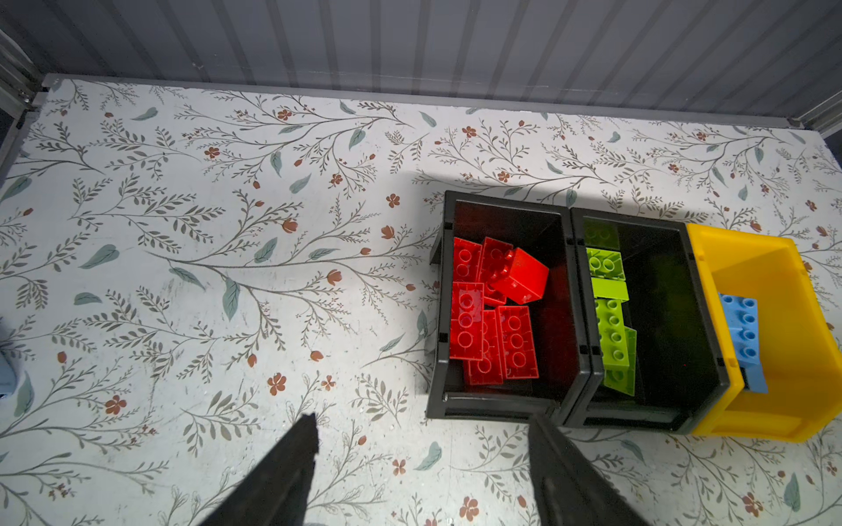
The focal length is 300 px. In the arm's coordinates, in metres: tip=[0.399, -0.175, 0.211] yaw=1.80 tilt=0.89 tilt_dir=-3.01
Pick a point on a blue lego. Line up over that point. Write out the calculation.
Blue lego: at (741, 307)
Where the gripper would land: (393, 410)
Gap right in the picture ≈ 0.343 m
Gap up in the picture ≈ 0.087 m
Picture right, in the arm's axes = (cos(yaw), sin(yaw)) = (cos(1.80), sin(1.80)) = (-0.227, 0.974)
Picture up, in the arm's axes = (-sin(yaw), cos(yaw)) = (-0.974, -0.227)
Move = gap right × picture right + gap up × picture up = 0.343 × (-0.227, 0.974) + 0.087 × (-0.974, -0.227) = (-0.163, 0.314) m
Goal = tip + move = (0.399, -0.175) + (-0.163, 0.314) = (0.236, 0.139) m
Length of the move = √((-0.163)² + 0.314²) = 0.354 m
Lined up before the move (within 0.02 m)? 0.354 ≥ 0.02, so no
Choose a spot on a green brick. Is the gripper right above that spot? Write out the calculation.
Green brick: at (603, 260)
Where the gripper would land: (393, 410)
Gap right in the picture ≈ 0.226 m
Gap up in the picture ≈ 0.141 m
Picture right, in the arm's axes = (cos(yaw), sin(yaw)) = (cos(1.80), sin(1.80)) = (-0.227, 0.974)
Picture up, in the arm's axes = (-sin(yaw), cos(yaw)) = (-0.974, -0.227)
Move = gap right × picture right + gap up × picture up = 0.226 × (-0.227, 0.974) + 0.141 × (-0.974, -0.227) = (-0.189, 0.188) m
Goal = tip + move = (0.399, -0.175) + (-0.189, 0.188) = (0.210, 0.013) m
Length of the move = √((-0.189)² + 0.188²) = 0.267 m
Lined up (within 0.02 m)? 0.267 ≥ 0.02, so no
